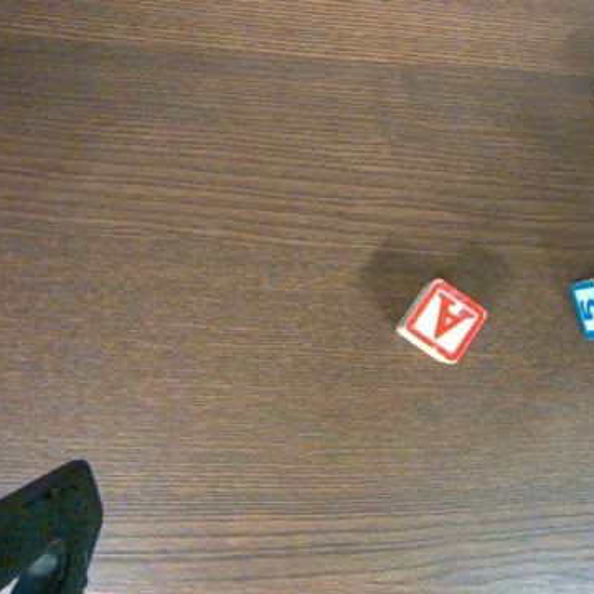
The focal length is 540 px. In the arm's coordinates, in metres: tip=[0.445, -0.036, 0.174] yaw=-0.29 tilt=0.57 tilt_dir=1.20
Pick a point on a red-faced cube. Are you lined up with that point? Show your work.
Red-faced cube: at (439, 324)
Going straight down, the gripper lands at: (345, 404)
Gap right in the picture ≈ 0.043 m
Gap up in the picture ≈ 0.040 m
Picture right, in the arm's axes = (cos(yaw), sin(yaw)) = (cos(-0.29), sin(-0.29)) = (0.958, -0.286)
Picture up, in the arm's axes = (-sin(yaw), cos(yaw)) = (0.286, 0.958)
Move = gap right * picture right + gap up * picture up = 0.043 * (0.958, -0.286) + 0.040 * (0.286, 0.958) = (0.053, 0.026) m
Goal = tip + move = (0.445, -0.036) + (0.053, 0.026) = (0.498, -0.010) m
Distance to move = sqrt(0.053^2 + 0.026^2) = 0.059 m
Lined up (within 0.02 m)? 0.059 >= 0.02, so no
